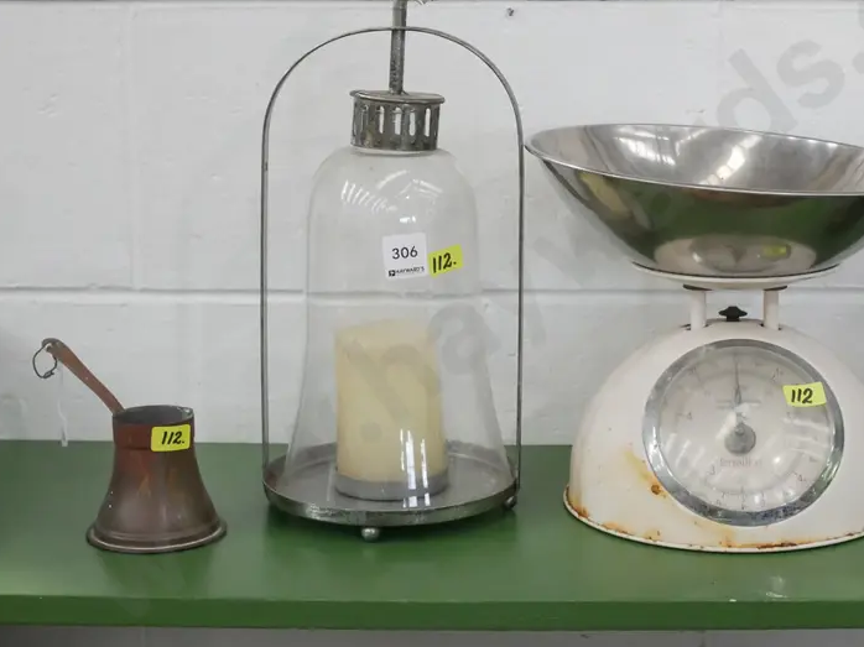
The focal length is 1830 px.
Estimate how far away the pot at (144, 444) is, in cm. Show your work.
Endpoints: (62, 341), (130, 553)
Physical span ~ 13.2 cm
Span in pixels = sqrt((130 - 62)**2 + (553 - 341)**2) = 223 px
Depth = focal length * physical span / span in pixels = 1830 * 13.2 / 223 = 108.3 cm
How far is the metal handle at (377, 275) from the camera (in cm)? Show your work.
Endpoints: (401, 24), (398, 527)
Physical span ~ 30.3 cm
Span in pixels = sqrt((401 - 398)**2 + (527 - 24)**2) = 503 px
Depth = focal length * physical span / span in pixels = 1830 * 30.3 / 503 = 110.2 cm
